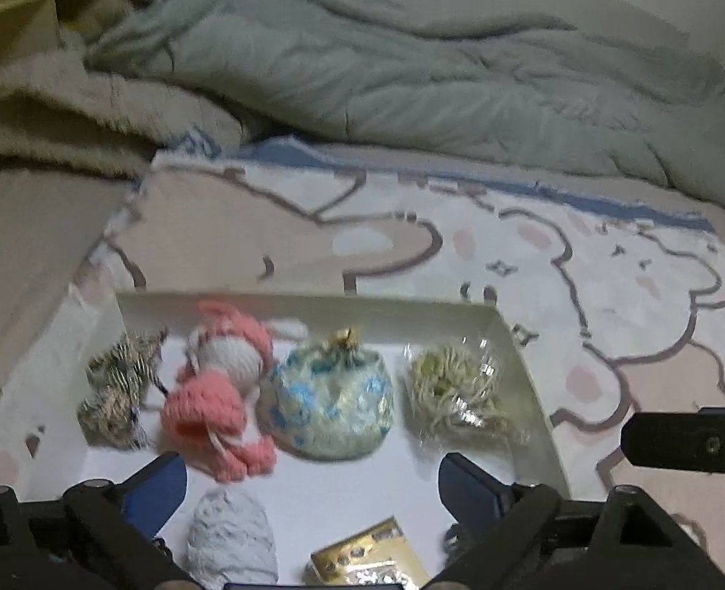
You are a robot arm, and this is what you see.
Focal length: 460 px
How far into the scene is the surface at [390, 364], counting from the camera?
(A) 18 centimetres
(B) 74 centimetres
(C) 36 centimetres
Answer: C
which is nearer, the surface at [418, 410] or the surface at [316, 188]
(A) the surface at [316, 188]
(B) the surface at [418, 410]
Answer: B
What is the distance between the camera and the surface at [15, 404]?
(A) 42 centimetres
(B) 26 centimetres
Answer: B
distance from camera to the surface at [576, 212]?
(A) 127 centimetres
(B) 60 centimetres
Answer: B
